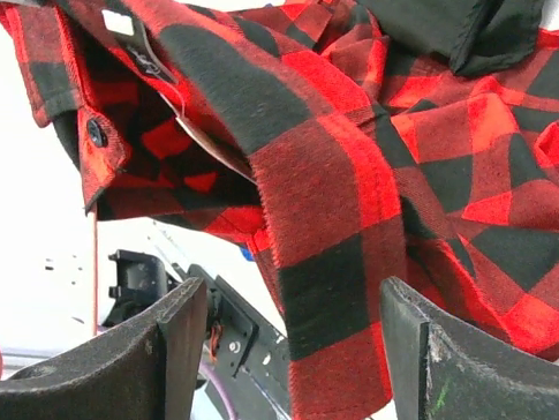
Input: The spot at pixel (466,400) is how far from the camera? Report lengths in centimetres. Round it. Write numbers in words.
Output: Six centimetres
Input: Tell me whether the spot at pixel (551,265) is closer to the camera than the spot at pixel (439,310). Return a boolean.
Output: False
Input: How far back from the lens is the spot at pixel (90,66)? Report lengths in centimetres. Round it. Write numbers in words.
Output: Nineteen centimetres
Input: Straight-line distance, the spot at pixel (545,177) to the spot at pixel (466,400)? Report lengths in centimetres. Round it. Write numbers in words.
Output: Twenty-four centimetres
Input: Quick one: the spot at pixel (545,177) or the spot at pixel (84,4), which is farther out from the camera?
Output: The spot at pixel (545,177)
Input: Is distance camera to the spot at pixel (1,157) smaller than 30 centimetres? Return a boolean.
Output: False
